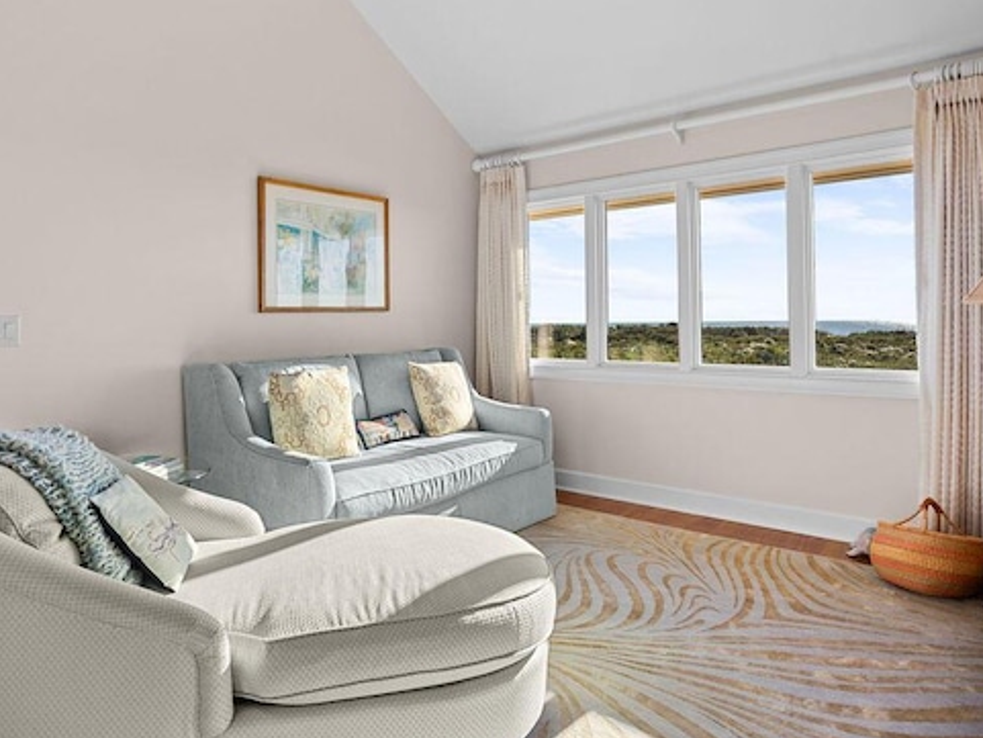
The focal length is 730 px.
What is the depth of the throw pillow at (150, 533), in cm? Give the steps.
Edge pixels: (95, 494), (182, 582)
Actual size ≈ 28.0 cm
Size in pixels = √((182 - 95)² + (582 - 494)²) = 124 px
Depth = focal length × actual size / size in pixels = 730 × 28.0 / 124 = 164.8 cm
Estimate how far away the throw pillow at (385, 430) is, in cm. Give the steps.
Edge pixels: (358, 435), (415, 421)
Actual size ≈ 29.7 cm
Size in pixels = √((415 - 358)² + (435 - 421)²) = 59 px
Depth = focal length × actual size / size in pixels = 730 × 29.7 / 59 = 367.5 cm
